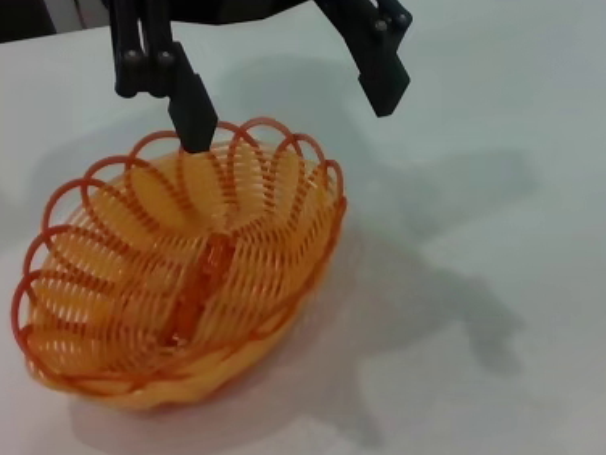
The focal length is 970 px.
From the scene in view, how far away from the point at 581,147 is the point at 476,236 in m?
0.106

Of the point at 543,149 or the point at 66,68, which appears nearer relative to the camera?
the point at 543,149

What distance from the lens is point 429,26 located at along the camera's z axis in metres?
0.713

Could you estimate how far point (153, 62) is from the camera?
1.115 feet

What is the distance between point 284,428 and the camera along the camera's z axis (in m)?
0.420

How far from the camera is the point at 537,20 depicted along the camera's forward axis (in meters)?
0.709

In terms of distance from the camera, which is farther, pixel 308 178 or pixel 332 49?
pixel 332 49

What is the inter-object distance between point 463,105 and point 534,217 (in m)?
0.125

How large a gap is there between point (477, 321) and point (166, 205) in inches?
6.52

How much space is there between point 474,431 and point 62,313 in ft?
0.619

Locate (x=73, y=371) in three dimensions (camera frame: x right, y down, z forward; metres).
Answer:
(-0.095, 0.060, 0.420)

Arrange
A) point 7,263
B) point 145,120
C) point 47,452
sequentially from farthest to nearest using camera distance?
point 145,120, point 7,263, point 47,452

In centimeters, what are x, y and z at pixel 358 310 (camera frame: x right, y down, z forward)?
(2.7, 4.0, 47.4)

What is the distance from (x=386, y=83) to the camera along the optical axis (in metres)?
0.379

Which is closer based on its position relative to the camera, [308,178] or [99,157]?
[308,178]

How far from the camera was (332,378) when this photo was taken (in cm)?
44.0

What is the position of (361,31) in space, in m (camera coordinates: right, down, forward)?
(0.022, -0.075, 0.371)

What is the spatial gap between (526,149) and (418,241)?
4.25 inches

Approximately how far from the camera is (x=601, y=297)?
465 mm

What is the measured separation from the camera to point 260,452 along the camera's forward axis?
1.349ft

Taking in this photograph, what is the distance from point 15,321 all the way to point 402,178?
22.5 centimetres

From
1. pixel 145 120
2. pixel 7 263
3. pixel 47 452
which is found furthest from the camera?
pixel 145 120

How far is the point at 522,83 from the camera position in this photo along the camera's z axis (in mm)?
636
